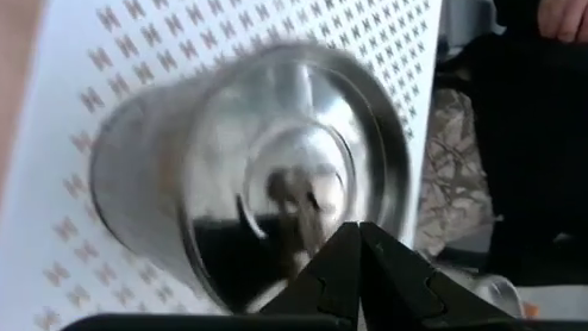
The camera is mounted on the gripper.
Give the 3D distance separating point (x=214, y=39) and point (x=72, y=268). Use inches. 4.6 inches
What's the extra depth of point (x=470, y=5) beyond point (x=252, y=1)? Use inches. 21.6 inches
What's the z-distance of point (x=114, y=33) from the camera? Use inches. 6.4 inches
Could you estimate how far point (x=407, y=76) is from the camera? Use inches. 10.9 inches
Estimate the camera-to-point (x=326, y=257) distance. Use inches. 3.1 inches
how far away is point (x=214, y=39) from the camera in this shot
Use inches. 7.4 inches
